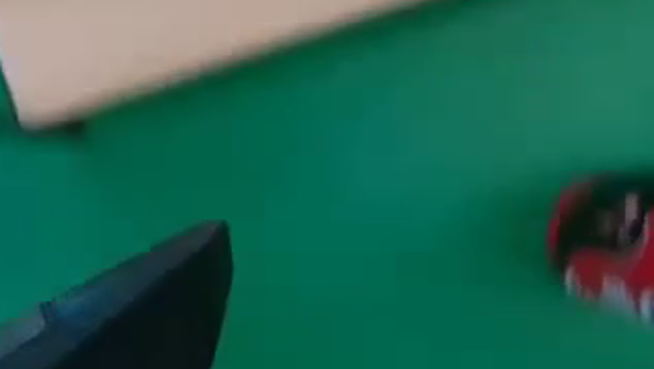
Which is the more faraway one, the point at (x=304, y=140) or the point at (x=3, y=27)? From the camera's viewpoint, the farther of the point at (x=304, y=140) and the point at (x=3, y=27) is the point at (x=304, y=140).
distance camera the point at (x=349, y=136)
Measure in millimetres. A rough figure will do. From the lens, the point at (x=349, y=136) is about 306 millimeters away.
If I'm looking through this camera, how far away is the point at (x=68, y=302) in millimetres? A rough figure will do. The distance between the lens and the point at (x=68, y=302) is 80 millimeters.
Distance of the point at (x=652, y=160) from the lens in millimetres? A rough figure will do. Looking through the camera, the point at (x=652, y=160) is about 313 millimeters away.
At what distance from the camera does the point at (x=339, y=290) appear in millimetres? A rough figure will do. The distance between the lens and the point at (x=339, y=290) is 309 millimeters.
